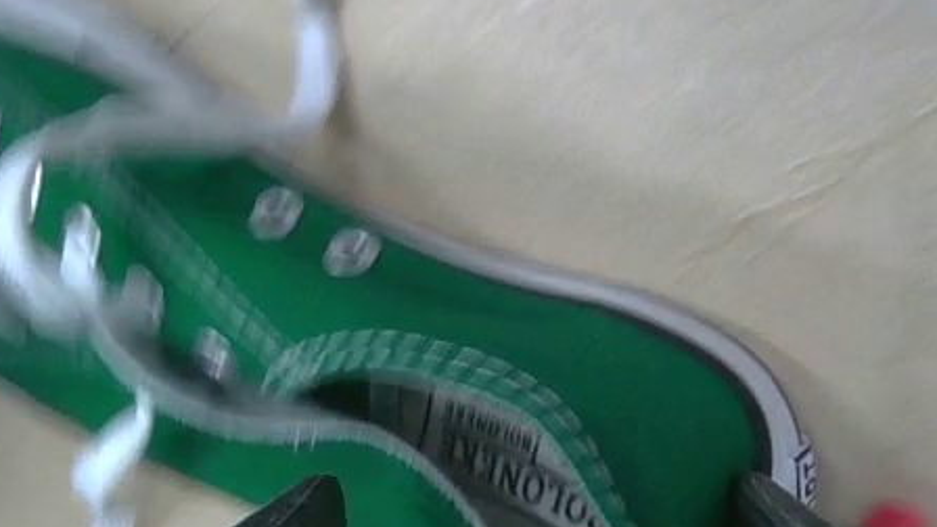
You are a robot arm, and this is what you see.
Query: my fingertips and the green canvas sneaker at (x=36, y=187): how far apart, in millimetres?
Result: 113 mm
